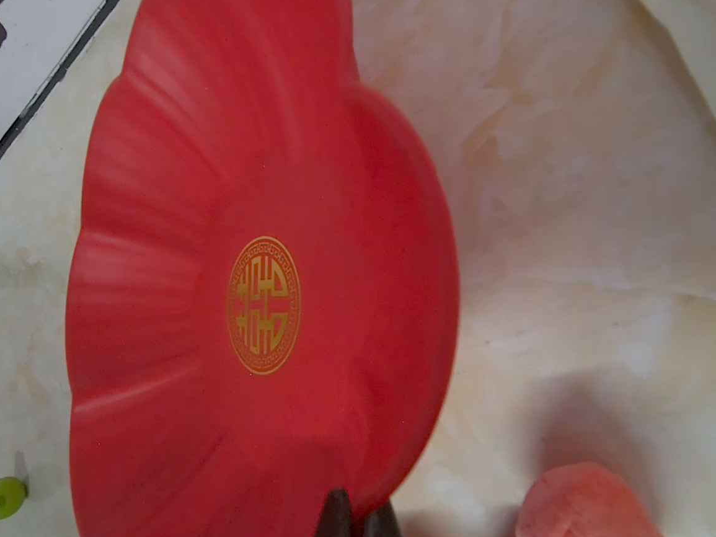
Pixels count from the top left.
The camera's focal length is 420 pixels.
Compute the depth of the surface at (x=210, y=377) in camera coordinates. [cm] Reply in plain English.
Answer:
Around 19.9 centimetres.
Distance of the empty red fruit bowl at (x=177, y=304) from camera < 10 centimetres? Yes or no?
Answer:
no
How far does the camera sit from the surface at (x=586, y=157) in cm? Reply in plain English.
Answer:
Maybe 13.6 centimetres.
